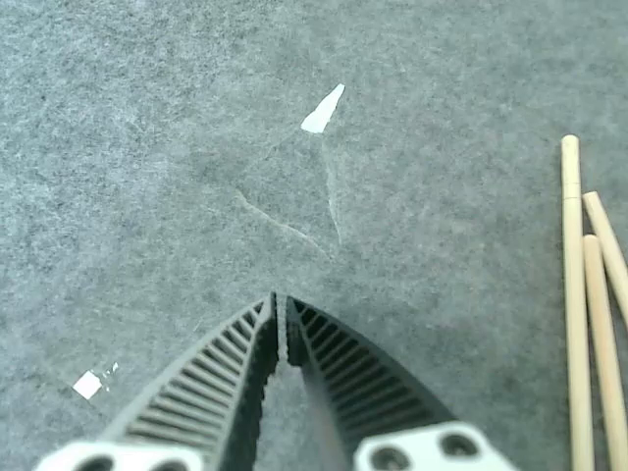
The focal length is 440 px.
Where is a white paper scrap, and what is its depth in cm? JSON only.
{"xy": [322, 110], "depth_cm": 17.9}
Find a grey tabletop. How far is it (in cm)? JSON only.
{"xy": [136, 178], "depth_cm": 17.4}
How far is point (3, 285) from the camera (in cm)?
16.3
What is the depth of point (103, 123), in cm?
18.2
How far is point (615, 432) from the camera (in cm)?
13.7
